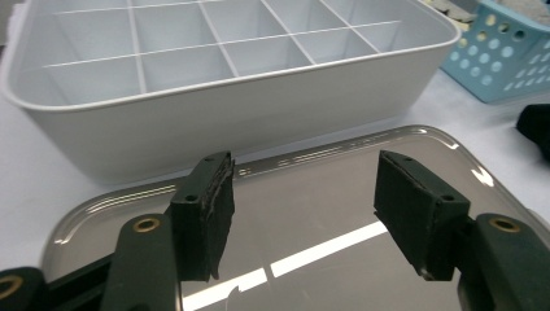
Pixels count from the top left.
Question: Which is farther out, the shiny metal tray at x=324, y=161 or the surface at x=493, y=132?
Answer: the surface at x=493, y=132

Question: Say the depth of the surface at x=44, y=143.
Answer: roughly 8.6 inches

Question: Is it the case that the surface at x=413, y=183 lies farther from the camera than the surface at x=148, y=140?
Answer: no

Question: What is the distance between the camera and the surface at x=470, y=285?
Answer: roughly 2.6 inches

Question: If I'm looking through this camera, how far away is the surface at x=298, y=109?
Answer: roughly 7.9 inches

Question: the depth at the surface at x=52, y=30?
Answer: roughly 8.6 inches

